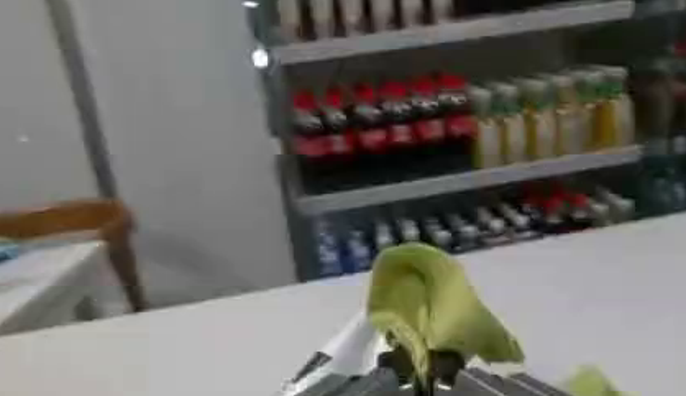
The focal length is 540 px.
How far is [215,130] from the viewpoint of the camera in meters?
1.877

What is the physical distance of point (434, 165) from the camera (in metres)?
1.382

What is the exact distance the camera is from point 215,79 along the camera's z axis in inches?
72.56

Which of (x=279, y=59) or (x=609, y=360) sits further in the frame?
(x=279, y=59)

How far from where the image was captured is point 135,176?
75.13 inches

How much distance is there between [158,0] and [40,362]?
1.513 metres

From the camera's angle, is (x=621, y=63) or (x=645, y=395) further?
(x=621, y=63)

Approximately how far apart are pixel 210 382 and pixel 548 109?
3.827 feet

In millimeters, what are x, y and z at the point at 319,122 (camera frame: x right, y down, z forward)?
(-54, -180, 1328)

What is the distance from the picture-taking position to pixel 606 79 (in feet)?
4.418

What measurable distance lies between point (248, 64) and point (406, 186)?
2.613 feet

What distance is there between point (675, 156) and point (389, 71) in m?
0.821

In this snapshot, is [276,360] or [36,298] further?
[36,298]

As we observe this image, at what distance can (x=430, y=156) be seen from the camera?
138.8 cm

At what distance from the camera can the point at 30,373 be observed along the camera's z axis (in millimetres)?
515

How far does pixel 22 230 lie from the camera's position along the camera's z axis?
5.331 ft

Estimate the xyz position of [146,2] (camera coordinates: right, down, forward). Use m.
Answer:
(-0.616, -0.616, 1.800)

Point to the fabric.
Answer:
[427, 304]
